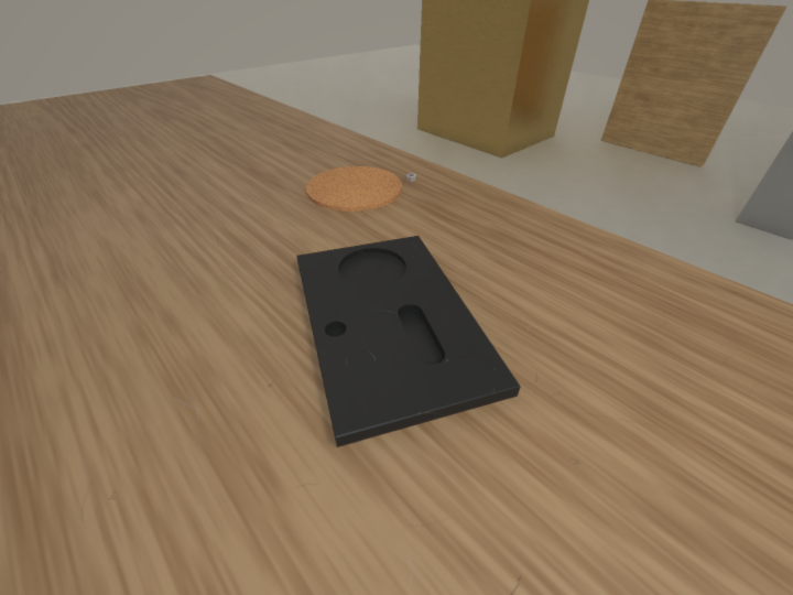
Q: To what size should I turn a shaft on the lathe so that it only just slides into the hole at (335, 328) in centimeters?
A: 1.3
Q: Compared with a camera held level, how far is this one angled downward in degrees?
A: 40
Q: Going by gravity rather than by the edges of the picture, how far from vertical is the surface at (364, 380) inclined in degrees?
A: 90
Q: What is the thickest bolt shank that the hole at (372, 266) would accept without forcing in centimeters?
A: 4.9
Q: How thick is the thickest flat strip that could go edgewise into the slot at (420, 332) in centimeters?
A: 1.6
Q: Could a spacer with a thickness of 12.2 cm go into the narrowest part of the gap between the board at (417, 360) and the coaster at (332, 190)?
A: No
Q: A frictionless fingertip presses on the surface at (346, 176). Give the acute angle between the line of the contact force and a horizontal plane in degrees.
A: 90
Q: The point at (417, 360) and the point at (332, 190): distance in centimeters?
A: 24.0
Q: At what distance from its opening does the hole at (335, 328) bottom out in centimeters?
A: 0.6
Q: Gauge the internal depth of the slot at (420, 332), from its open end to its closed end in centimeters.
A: 0.7
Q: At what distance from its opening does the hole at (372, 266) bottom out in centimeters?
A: 0.4
